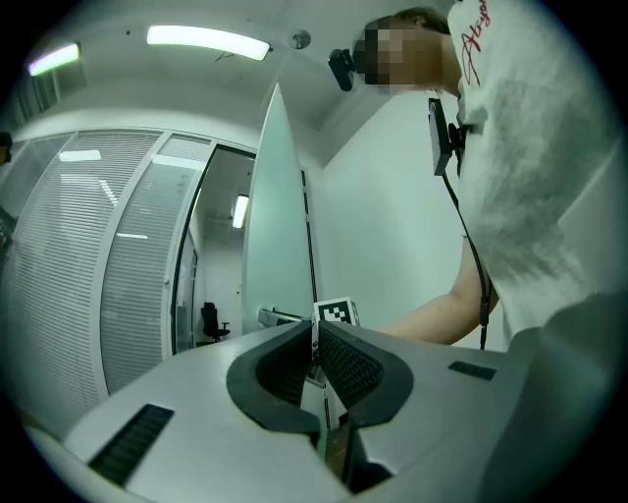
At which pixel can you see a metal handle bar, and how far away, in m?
[276, 317], 0.260 m

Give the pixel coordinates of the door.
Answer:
(280, 227)

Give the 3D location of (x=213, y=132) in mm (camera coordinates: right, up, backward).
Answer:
(-875, 1041, -942)

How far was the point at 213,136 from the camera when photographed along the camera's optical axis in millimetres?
933

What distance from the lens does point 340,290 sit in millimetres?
1109

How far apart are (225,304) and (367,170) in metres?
3.968

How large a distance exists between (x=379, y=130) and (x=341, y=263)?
46.48 inches

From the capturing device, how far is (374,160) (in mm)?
1014

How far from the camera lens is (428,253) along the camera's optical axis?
0.665 meters

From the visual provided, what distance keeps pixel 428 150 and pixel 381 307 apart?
1013 millimetres

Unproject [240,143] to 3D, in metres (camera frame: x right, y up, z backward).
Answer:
(-0.636, 0.940, -1.060)

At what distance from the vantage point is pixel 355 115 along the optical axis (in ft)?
4.893

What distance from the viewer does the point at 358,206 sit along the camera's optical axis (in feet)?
3.602

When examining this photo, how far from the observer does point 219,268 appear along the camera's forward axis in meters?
3.480

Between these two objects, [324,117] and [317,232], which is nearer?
[317,232]

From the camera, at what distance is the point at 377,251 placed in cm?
92.0

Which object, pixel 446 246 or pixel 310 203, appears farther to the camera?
pixel 310 203

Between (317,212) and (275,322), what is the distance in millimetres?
1118

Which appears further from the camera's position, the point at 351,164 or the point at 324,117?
the point at 324,117
